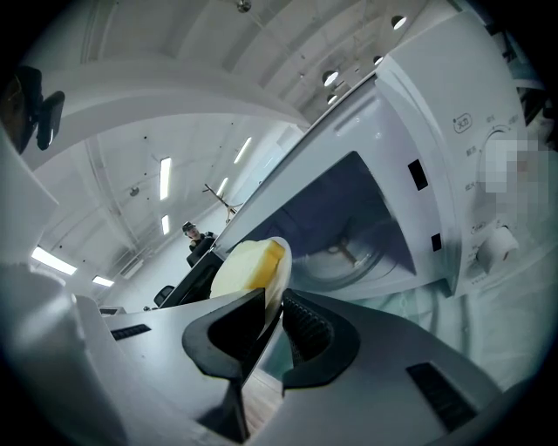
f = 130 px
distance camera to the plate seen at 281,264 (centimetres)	12
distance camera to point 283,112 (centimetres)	276
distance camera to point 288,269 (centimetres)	12
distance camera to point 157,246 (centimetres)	371
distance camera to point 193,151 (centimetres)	297
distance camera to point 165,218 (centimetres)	353
